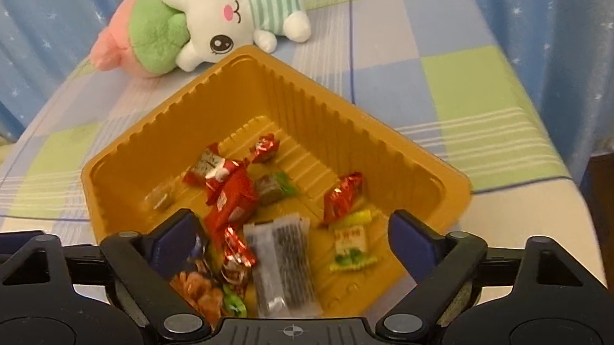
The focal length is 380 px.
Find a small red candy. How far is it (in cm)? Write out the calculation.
Position in the image: (343, 198)
Edge pixels: (323, 217), (363, 177)
Size in pixels = √((363 − 323)² + (217 − 177)²) = 57 px
Physical size ≈ 4.1 cm
Distance = focal length × physical size / size in pixels = 380 × 4.1 / 57 = 27.3 cm
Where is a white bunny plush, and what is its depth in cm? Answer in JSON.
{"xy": [213, 20], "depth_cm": 44.8}
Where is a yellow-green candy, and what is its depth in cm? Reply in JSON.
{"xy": [351, 243], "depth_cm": 24.4}
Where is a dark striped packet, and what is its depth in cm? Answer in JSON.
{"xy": [286, 263], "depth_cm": 23.9}
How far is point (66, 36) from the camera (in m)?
0.815
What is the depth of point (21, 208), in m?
0.438
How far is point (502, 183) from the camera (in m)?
0.244
